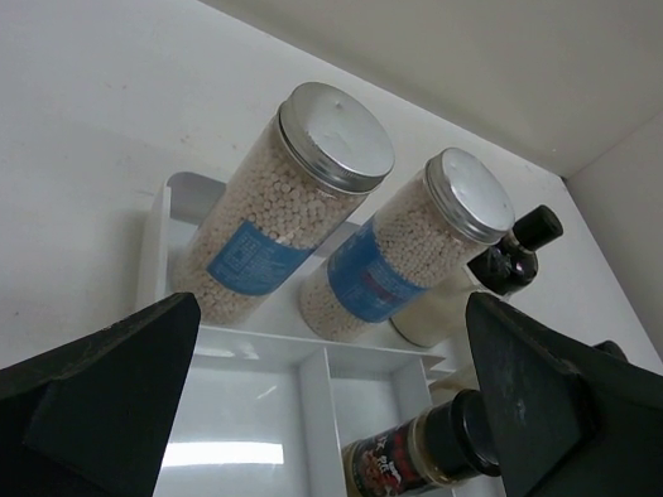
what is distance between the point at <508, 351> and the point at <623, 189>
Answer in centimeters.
Around 85 centimeters
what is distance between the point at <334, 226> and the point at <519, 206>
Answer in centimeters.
Around 51 centimeters
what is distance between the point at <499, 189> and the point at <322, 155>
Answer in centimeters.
Around 13 centimeters
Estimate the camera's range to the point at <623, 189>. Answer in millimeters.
Around 816 millimeters
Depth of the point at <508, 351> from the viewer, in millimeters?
Around 109 millimeters
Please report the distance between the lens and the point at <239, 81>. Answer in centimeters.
Around 47 centimeters
